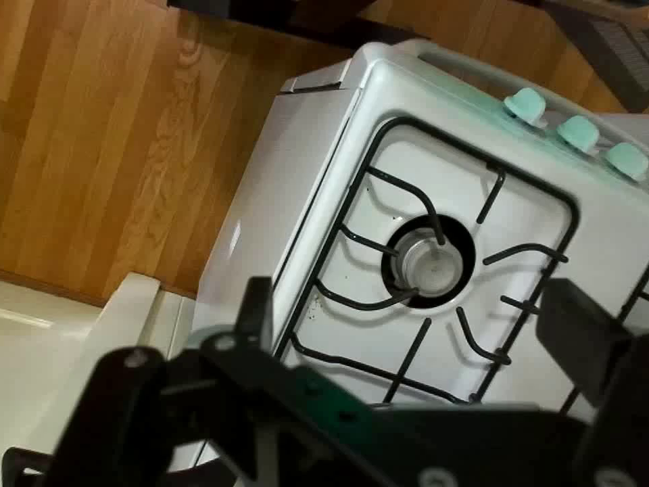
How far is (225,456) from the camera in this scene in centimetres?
11.1

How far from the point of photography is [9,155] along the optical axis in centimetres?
127.0

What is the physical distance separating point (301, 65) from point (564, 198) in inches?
38.09

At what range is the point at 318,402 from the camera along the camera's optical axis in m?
0.09

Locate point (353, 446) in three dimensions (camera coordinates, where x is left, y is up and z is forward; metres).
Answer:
(-0.004, -0.032, 0.077)

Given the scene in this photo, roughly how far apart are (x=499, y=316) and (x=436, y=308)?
0.243 ft

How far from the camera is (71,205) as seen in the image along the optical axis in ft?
4.34

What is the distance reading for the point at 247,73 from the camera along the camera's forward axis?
1302mm

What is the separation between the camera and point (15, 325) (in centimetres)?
115.0

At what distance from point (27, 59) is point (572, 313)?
56.44 inches

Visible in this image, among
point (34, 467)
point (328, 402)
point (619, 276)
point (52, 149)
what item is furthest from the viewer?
point (52, 149)

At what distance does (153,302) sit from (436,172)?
975 mm

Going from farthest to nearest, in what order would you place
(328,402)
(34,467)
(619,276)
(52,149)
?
(52,149)
(619,276)
(34,467)
(328,402)

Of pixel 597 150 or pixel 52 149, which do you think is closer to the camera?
pixel 597 150

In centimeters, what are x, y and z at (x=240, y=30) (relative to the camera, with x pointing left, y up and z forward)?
(21.7, 54.7, 127.2)

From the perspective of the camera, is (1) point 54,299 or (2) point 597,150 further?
(1) point 54,299

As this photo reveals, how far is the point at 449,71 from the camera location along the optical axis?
583 millimetres

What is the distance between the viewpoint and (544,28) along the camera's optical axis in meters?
1.37

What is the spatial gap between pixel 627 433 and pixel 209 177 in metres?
1.34

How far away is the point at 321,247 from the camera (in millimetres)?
461

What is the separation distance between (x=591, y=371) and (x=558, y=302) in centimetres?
2.4

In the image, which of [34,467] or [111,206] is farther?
[111,206]

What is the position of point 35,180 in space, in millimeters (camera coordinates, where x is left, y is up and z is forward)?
(767, 168, 1294)
